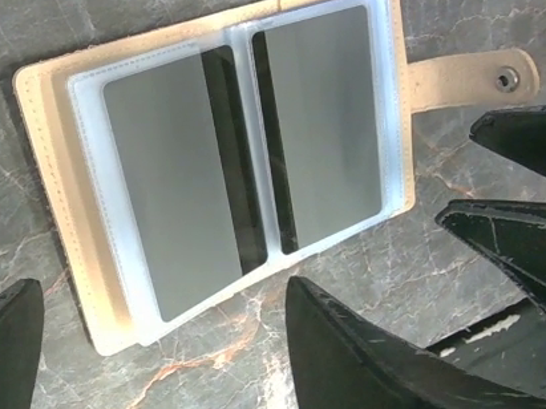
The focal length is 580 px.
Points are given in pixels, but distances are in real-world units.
(1) What is the distance between the spot at [298, 260] and the spot at [331, 170], measured point to point?
Solution: Approximately 4.2 centimeters
(2) I want the one farther from the camera, the spot at [488, 24] or the spot at [322, 383].
Solution: The spot at [488, 24]
(3) Does the camera see the spot at [298, 260] from a shorter distance than the spot at [210, 251]?
Solution: No
(4) How much distance separates the camera from the spot at [262, 17]?
Solution: Approximately 20.5 centimeters
